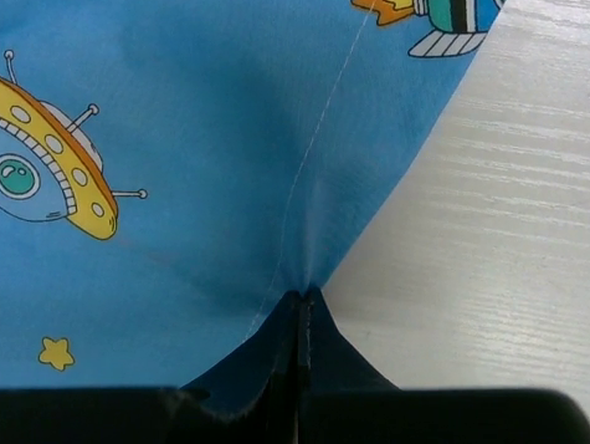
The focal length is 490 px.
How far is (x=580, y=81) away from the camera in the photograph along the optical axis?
11.8 centimetres

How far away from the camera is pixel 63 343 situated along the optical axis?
0.154 meters

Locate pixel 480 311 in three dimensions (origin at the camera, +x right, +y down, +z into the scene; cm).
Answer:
(5.5, 2.7, 14.3)

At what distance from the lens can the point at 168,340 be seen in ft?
0.495

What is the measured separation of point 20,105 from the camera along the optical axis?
131 millimetres

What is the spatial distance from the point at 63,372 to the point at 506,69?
0.157m

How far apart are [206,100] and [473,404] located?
0.109 m

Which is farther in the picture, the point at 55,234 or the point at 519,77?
the point at 55,234

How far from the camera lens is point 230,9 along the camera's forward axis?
0.387ft

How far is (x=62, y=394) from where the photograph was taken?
0.034 metres

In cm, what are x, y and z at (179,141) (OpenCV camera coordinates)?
(-3.0, -2.1, 13.1)

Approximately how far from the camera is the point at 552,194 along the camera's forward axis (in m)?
0.129

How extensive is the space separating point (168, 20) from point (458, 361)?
12.6cm

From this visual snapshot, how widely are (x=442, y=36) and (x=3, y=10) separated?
0.108 metres

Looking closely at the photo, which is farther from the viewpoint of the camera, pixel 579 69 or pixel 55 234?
pixel 55 234

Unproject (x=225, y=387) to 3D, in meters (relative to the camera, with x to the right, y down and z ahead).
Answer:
(-0.011, 0.026, 0.076)

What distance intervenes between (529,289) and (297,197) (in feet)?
0.236

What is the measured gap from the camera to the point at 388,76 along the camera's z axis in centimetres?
12.3

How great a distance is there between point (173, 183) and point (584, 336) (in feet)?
0.414

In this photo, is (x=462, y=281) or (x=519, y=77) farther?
(x=462, y=281)

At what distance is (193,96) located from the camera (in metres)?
0.126
